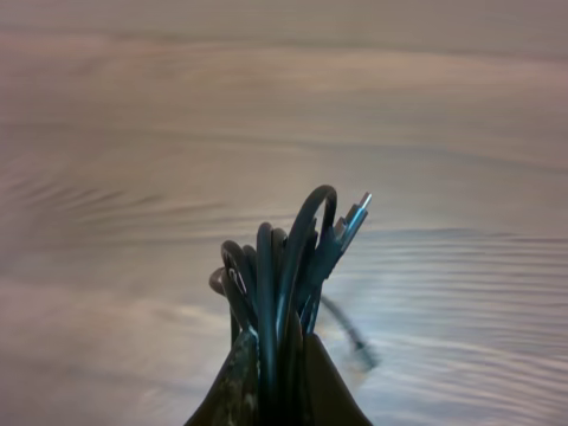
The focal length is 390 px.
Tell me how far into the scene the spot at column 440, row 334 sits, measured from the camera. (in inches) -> 14.4 inches.
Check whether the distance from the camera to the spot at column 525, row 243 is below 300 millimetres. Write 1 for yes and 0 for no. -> 0
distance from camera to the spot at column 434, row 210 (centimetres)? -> 41.9 centimetres.
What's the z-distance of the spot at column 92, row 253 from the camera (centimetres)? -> 43.1 centimetres.
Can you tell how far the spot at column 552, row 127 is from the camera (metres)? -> 0.449 metres.
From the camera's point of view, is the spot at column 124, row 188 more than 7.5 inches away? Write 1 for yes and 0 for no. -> 1
